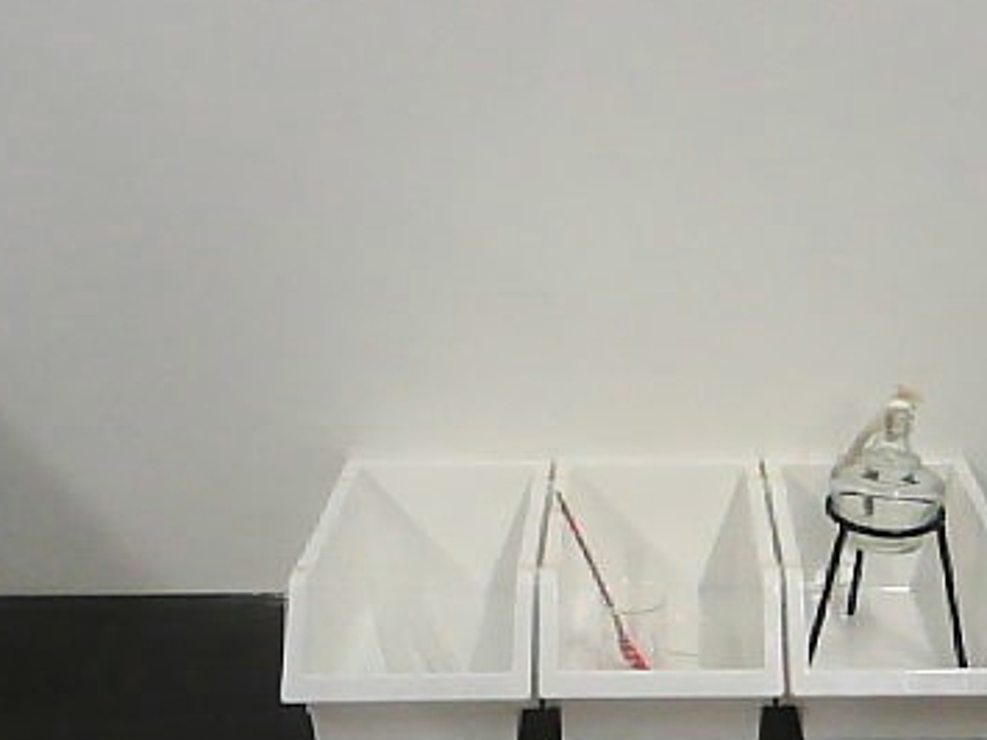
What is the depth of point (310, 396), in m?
1.007
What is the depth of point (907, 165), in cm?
95.1
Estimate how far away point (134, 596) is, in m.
1.085
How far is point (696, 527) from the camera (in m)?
1.047
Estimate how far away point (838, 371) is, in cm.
100.8
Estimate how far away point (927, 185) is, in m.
0.957
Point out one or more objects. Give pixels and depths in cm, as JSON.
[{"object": "small beaker in bin", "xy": [607, 649], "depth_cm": 98.3}, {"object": "glass alcohol lamp", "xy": [885, 496], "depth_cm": 93.6}]
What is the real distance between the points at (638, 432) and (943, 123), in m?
0.310
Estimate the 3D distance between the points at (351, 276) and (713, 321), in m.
0.260
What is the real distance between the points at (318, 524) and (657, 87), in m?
0.416
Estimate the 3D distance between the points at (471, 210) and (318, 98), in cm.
12.4
